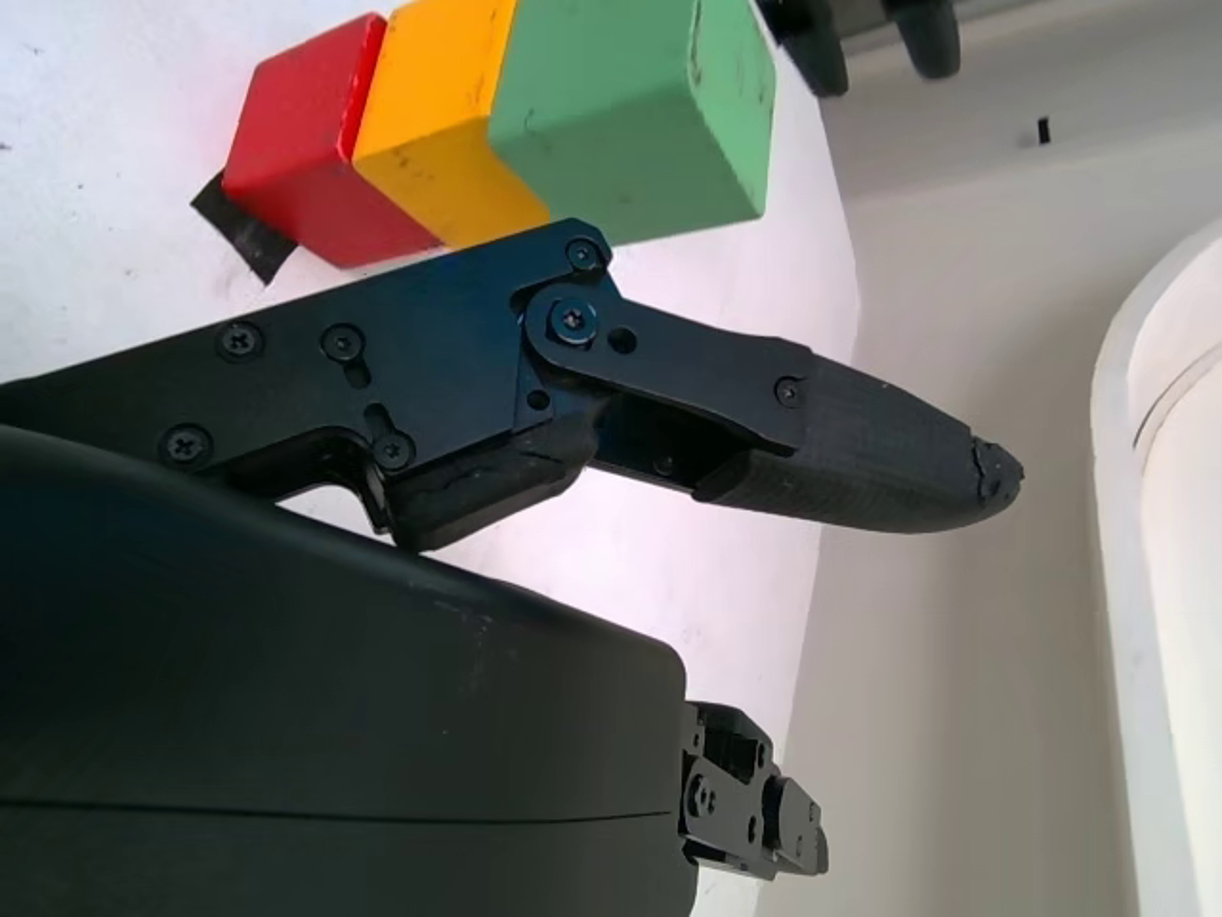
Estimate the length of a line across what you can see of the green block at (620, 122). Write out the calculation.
True span: about 6.7 cm
Edges: (491, 122), (770, 122)
Span in the image = 770 - 491 = 279 px
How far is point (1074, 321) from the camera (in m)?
1.124
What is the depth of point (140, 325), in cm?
19.1
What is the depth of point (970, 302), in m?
1.227
